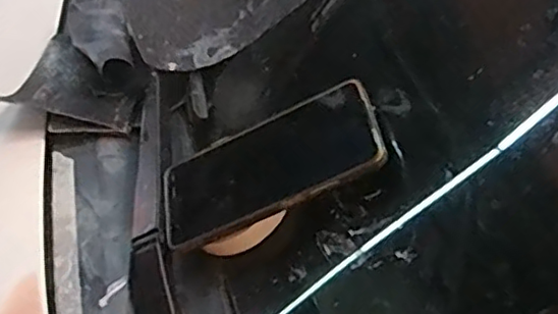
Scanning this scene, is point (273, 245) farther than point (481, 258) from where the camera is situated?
Yes

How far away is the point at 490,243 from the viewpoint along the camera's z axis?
0.360 m

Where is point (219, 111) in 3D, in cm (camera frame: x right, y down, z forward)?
(-5.3, -4.0, 56.0)

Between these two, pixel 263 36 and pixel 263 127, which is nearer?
pixel 263 127

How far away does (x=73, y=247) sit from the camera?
1.592ft

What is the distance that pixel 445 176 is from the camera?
0.399m

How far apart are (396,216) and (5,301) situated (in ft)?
0.910

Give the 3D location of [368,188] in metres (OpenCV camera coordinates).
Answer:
(0.060, 0.021, 0.424)

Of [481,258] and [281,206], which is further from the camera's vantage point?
[281,206]

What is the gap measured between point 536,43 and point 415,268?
0.171 metres

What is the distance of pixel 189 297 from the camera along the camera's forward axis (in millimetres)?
457

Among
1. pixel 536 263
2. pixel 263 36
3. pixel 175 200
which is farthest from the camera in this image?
pixel 263 36

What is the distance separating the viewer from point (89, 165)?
0.548m

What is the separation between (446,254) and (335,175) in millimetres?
87

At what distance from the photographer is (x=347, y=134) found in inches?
16.74

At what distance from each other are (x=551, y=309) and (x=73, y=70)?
48.9 centimetres

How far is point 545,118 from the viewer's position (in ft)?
1.242

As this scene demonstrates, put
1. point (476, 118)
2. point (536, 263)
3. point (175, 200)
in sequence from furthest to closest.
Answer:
point (175, 200)
point (476, 118)
point (536, 263)

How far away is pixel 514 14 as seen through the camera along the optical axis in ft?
1.439

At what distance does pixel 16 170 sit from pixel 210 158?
0.592 ft

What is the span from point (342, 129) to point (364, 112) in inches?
0.76

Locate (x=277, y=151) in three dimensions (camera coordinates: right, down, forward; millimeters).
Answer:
(-1, -4, 448)

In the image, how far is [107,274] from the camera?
461 mm
